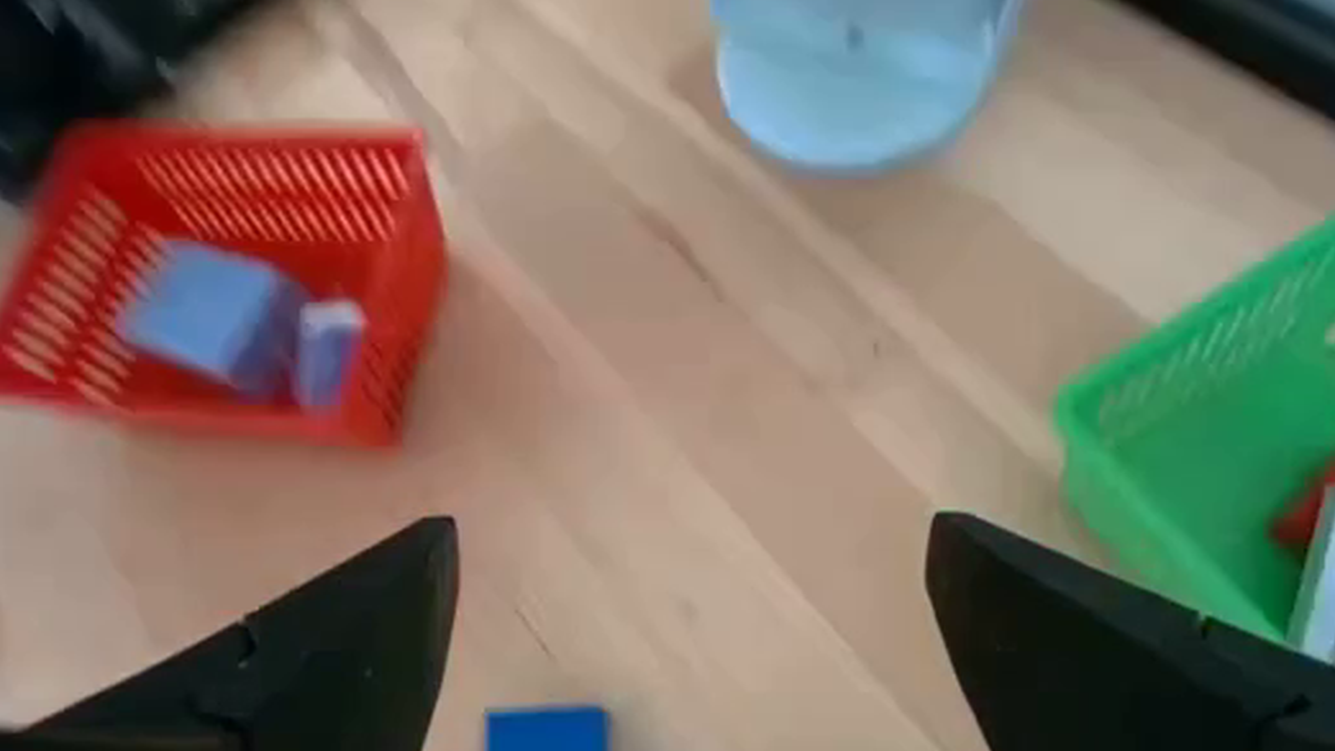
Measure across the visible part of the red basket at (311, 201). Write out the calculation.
True size ≈ 14.9 cm
Opposite edges: (25, 254), (438, 292)
Apparent size = √((438 − 25)² + (292 − 254)²) = 415 px
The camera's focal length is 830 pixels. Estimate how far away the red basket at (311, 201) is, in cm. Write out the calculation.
Distance = focal length × true size ÷ apparent size = 830 × 14.9 ÷ 415 = 29.8 cm
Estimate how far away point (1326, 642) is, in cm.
20.2
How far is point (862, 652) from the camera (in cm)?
24.3
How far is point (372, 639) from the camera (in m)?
0.08
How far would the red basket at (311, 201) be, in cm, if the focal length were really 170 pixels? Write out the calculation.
Distance = focal length × true size ÷ apparent size = 170 × 14.9 ÷ 415 = 6.1 cm
